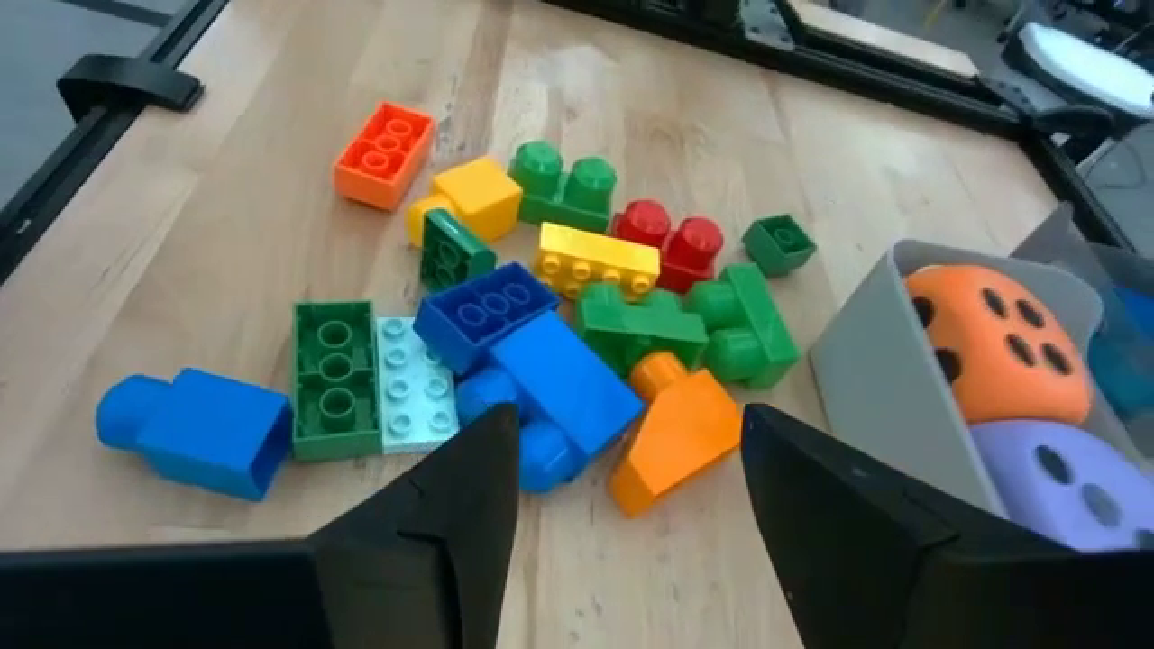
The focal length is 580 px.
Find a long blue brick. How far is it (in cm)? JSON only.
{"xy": [195, 429], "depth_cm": 19.8}
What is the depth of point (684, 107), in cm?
46.5
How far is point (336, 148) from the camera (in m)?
0.334
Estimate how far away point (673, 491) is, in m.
0.268
